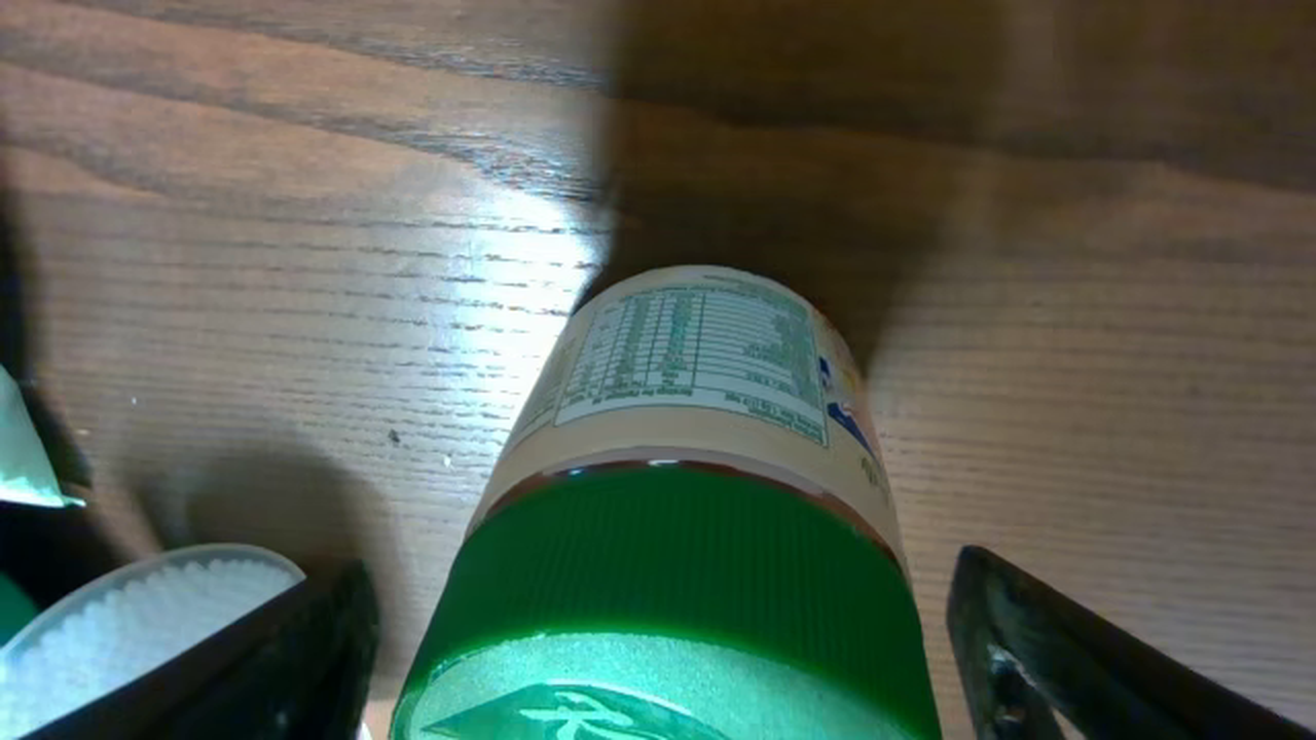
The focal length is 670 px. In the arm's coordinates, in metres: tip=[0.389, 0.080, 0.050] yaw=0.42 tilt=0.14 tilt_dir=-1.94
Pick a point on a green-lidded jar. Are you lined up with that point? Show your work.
Green-lidded jar: pixel (679, 599)
Spot straight below the gripper: (681, 385)
Offset right in the picture ~ 0.004 m
Offset up in the picture ~ 0.022 m (measured in the arm's xy plane; from this camera angle, the point appears below the landing spot)
Picture right, in the arm's axes = (cos(yaw), sin(yaw)) = (cos(0.42), sin(0.42)) = (0.913, 0.408)
Picture up, in the arm's axes = (-sin(yaw), cos(yaw)) = (-0.408, 0.913)
Move = offset right * picture right + offset up * picture up = 0.004 * (0.913, 0.408) + 0.022 * (-0.408, 0.913) = (-0.005, 0.022) m
Goal = tip + move = (0.389, 0.080) + (-0.005, 0.022) = (0.384, 0.102) m
Length of the move = sqrt((-0.005)**2 + 0.022**2) = 0.023 m
Lined up (within 0.02 m)? 0.023 >= 0.02, so no
